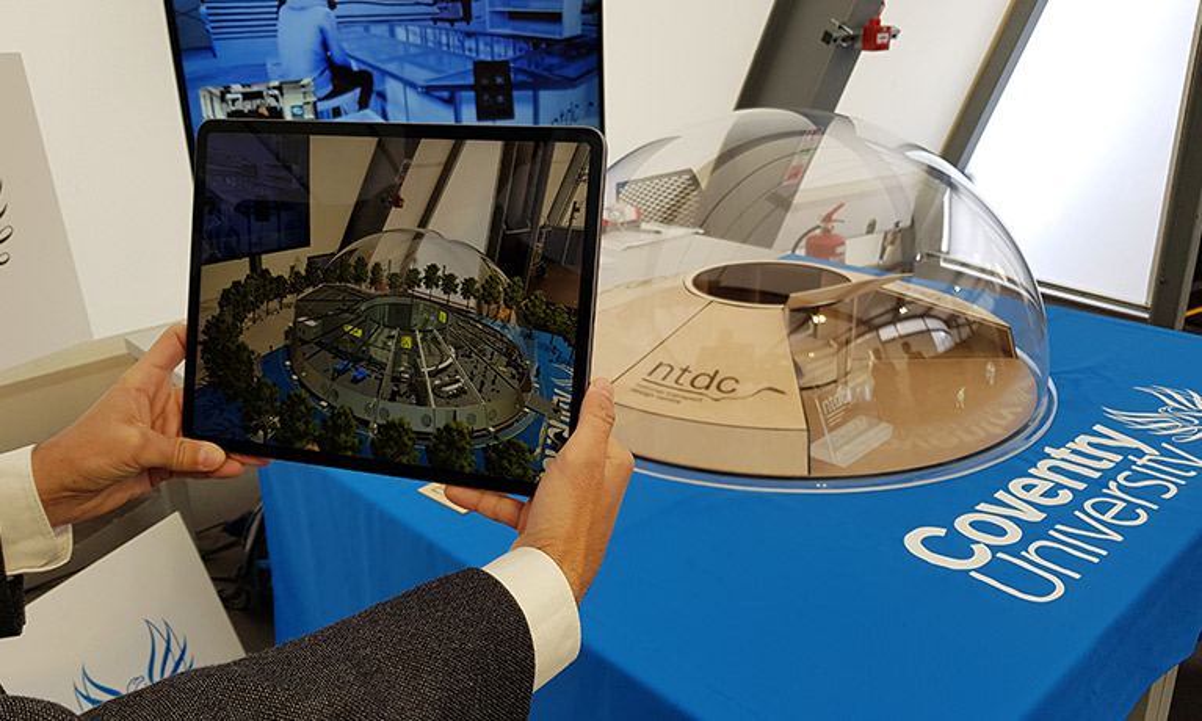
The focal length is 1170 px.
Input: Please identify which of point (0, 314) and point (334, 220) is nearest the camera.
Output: Point (334, 220).
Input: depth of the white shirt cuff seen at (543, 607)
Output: About 78.3 cm.
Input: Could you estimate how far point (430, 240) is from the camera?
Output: About 87.8 cm.
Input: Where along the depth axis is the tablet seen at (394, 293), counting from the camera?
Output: About 88.7 cm.
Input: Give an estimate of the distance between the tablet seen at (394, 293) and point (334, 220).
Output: About 7.4 cm.
